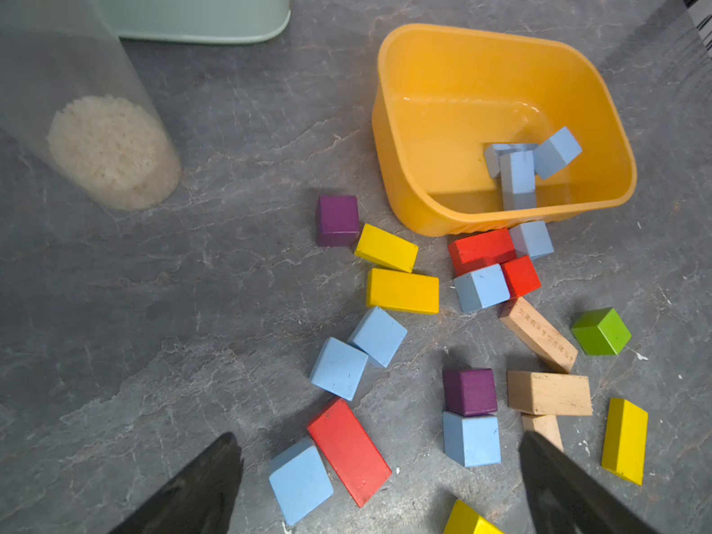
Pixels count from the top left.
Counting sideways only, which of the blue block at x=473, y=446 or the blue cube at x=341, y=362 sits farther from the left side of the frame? The blue block
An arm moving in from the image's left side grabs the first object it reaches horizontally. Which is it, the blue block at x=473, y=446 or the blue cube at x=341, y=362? The blue cube
